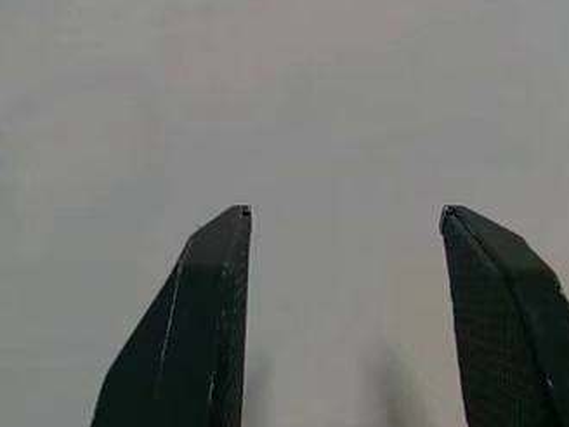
Say the depth of point (117, 381).
A. 38 millimeters B. 142 millimeters C. 74 millimeters
C. 74 millimeters
Which is farther out, point (405, 118) or point (21, 80)?
A. point (21, 80) B. point (405, 118)
A. point (21, 80)
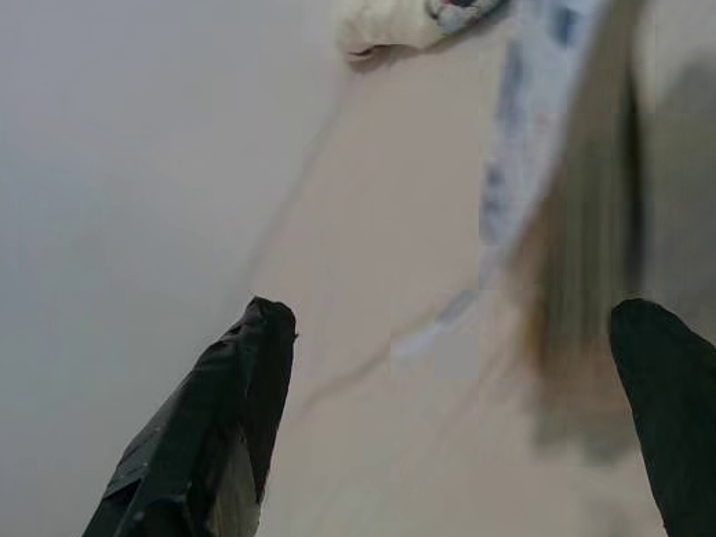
Say the depth of point (684, 483).
A. 162 millimeters B. 74 millimeters
B. 74 millimeters
Which is farther out, point (214, 450) or point (582, 447)?
A. point (214, 450) B. point (582, 447)
B. point (582, 447)
